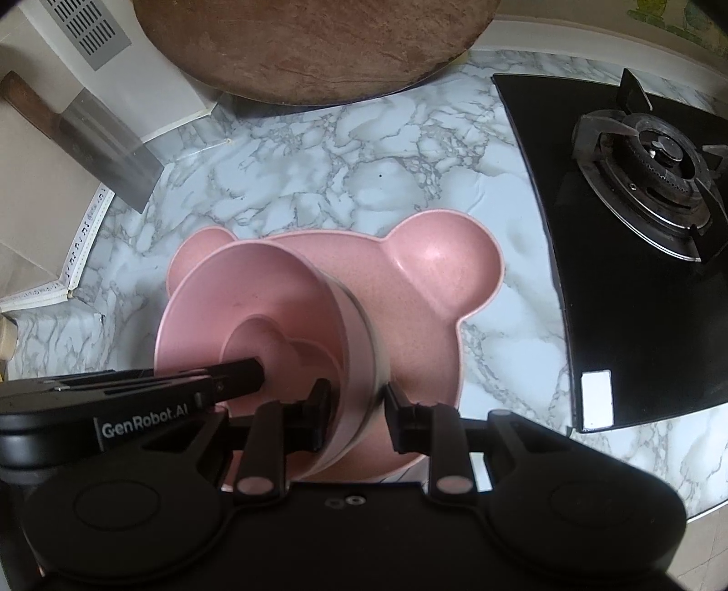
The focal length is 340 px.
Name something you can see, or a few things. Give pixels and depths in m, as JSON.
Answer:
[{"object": "cleaver", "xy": [104, 150], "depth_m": 0.317}, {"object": "black gas hob", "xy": [637, 227], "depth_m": 0.210}]

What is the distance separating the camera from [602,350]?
19.3 cm

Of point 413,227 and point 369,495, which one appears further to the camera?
point 413,227

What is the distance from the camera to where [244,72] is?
0.301 meters

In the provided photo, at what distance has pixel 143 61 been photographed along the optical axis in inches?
10.37

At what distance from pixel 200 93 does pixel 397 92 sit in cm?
25.1

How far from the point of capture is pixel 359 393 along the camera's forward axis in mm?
119

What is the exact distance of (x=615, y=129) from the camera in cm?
19.8

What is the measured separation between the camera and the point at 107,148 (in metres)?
0.320

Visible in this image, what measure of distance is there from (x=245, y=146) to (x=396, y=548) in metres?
0.447

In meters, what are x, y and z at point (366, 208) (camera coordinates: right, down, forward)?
(0.008, -0.090, 0.295)

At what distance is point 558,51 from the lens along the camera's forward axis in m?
0.327

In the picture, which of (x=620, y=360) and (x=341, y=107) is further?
(x=341, y=107)

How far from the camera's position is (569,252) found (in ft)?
0.742

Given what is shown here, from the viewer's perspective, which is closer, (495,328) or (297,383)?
(297,383)

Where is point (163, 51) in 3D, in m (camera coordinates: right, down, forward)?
(-0.215, -0.286, 0.245)

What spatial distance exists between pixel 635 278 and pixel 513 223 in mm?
117

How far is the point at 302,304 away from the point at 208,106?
0.366 metres
